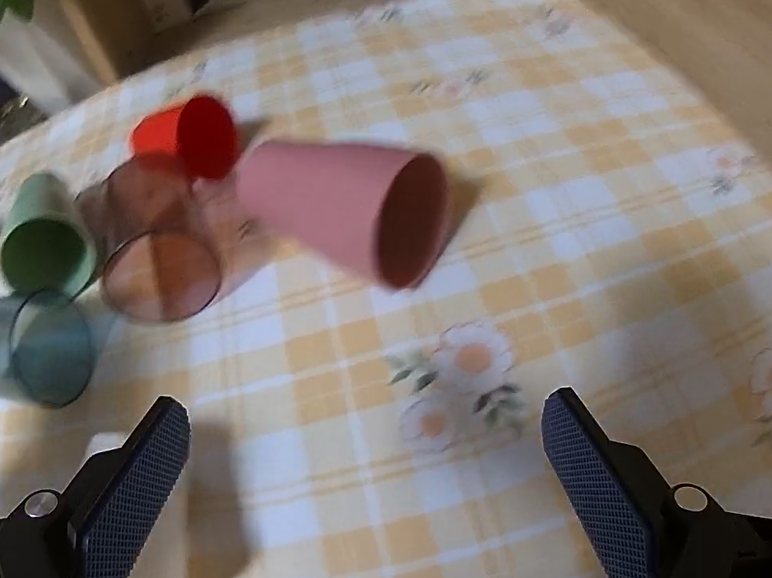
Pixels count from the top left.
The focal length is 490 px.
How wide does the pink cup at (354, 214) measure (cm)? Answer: 6.1 centimeters
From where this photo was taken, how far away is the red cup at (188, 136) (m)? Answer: 0.307 meters
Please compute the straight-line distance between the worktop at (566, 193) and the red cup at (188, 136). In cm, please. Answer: 24.9 centimeters
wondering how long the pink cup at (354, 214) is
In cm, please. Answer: 12.3 centimeters
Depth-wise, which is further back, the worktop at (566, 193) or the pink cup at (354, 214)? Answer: the worktop
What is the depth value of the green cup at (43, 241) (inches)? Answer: 12.3 inches
